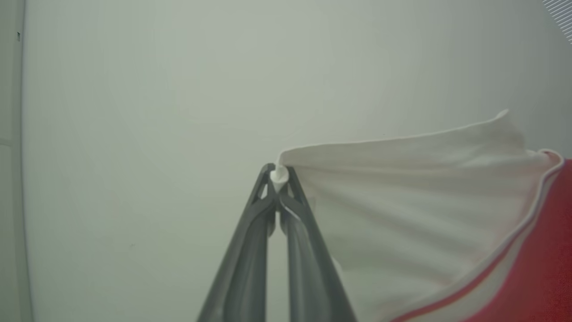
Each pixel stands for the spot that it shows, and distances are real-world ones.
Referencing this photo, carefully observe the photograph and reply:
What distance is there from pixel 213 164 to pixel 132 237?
7.65 inches

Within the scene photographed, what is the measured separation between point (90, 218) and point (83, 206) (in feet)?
0.082

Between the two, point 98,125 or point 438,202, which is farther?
point 98,125

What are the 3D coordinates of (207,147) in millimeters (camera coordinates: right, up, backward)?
(-120, 9, -334)

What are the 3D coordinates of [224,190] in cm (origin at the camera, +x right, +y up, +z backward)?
(-10.1, -6.0, -35.8)

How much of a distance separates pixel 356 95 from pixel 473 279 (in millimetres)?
285

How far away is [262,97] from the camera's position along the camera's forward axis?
1.021 ft

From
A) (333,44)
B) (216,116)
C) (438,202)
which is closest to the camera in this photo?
(438,202)

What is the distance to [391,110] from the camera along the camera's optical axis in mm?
383

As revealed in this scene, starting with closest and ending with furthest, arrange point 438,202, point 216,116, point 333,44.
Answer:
1. point 438,202
2. point 216,116
3. point 333,44

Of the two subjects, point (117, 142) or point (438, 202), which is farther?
point (117, 142)

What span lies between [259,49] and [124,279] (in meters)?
0.444

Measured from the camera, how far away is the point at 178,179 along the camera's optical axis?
35.5 centimetres

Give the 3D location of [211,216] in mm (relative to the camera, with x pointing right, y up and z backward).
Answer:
(-124, -105, -364)

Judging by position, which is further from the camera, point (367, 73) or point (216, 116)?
point (367, 73)

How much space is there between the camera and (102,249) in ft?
1.193

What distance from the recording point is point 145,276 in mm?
367

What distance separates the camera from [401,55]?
37.5cm

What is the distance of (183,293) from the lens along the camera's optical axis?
37.1 centimetres

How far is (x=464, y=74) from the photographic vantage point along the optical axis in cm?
36.6

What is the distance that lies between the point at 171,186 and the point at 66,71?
0.296 meters

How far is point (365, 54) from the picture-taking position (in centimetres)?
37.2

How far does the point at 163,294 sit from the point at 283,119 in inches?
14.37
